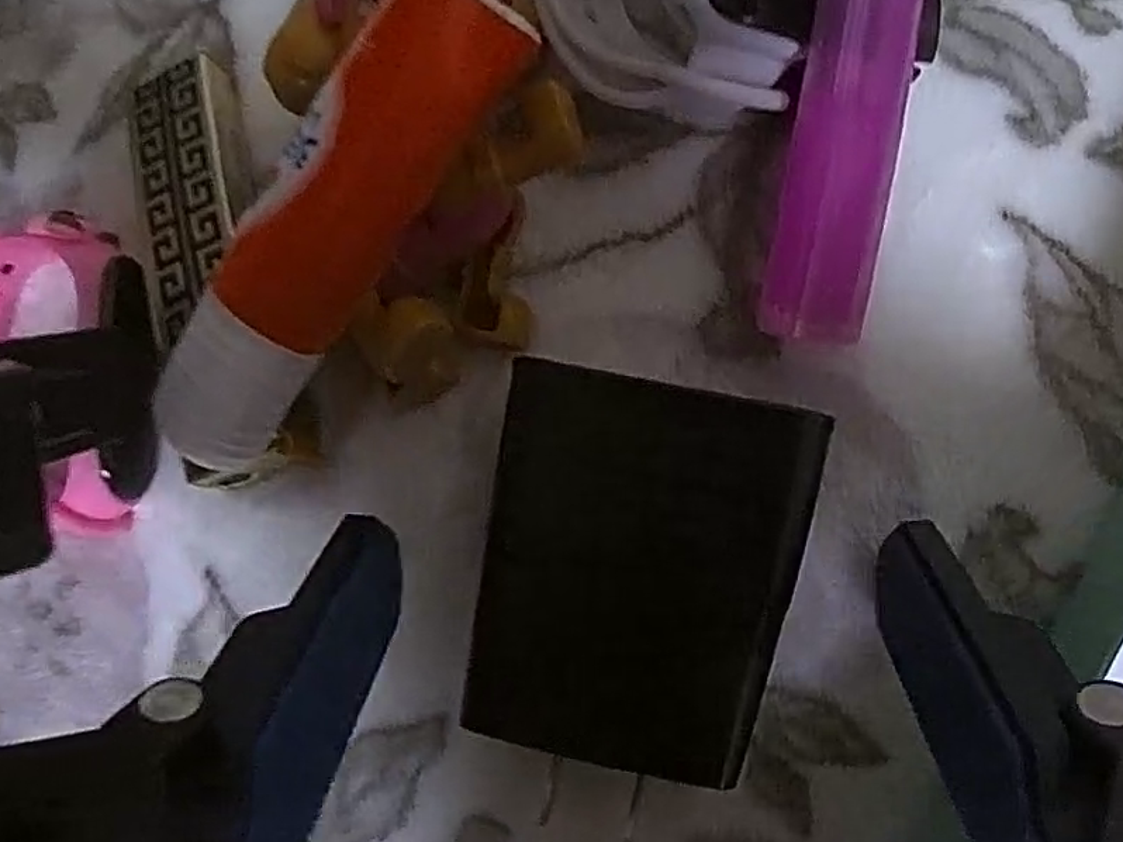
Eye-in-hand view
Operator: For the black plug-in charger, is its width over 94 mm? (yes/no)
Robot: No.
